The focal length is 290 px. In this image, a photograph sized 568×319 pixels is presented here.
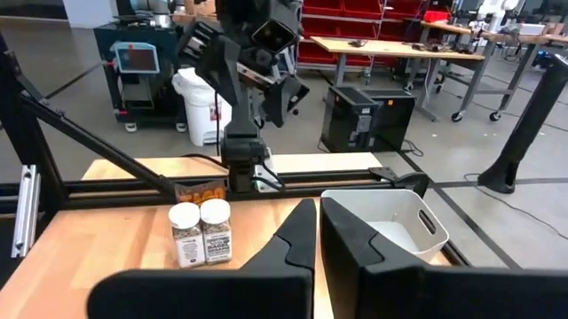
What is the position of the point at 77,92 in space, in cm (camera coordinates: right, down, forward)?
(-238.9, -79.2, 327.2)

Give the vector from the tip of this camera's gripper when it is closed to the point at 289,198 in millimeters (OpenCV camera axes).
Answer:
(-1, 65, 534)

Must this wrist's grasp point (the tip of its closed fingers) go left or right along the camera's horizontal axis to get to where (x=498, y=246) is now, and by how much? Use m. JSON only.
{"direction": "right", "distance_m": 1.294}

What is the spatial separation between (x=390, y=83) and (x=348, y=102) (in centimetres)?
255.5

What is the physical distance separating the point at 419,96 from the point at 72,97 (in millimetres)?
4349

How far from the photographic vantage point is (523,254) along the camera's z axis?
1702 mm

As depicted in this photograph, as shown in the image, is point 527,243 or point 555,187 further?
point 555,187

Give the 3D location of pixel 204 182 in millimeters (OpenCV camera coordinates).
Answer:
(-182, 46, 645)

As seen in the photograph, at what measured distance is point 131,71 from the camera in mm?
2351

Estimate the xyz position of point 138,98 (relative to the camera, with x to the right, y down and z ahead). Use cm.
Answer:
(-131.5, -56.2, 256.3)

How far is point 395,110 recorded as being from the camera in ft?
8.115

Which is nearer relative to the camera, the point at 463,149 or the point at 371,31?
the point at 463,149

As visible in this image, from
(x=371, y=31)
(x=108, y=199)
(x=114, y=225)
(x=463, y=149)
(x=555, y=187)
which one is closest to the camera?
(x=114, y=225)

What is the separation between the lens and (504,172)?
7.427 feet

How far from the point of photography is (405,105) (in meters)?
2.492

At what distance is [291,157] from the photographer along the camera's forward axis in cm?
79.6

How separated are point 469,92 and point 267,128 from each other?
2492 mm

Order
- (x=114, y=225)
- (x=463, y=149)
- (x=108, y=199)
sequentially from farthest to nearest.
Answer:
(x=463, y=149) > (x=108, y=199) > (x=114, y=225)

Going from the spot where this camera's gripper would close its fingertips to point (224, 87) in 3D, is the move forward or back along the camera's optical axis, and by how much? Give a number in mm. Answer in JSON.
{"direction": "forward", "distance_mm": 211}

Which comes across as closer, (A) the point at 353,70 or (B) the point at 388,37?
(B) the point at 388,37

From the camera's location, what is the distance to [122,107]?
101.09 inches

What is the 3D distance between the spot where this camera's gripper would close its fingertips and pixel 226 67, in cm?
25.5

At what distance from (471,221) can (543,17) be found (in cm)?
300.2

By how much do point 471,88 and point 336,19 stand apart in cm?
209.5

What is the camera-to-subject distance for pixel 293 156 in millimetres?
797

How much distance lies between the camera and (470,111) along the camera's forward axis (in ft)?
12.722

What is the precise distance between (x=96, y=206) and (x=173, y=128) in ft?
7.246
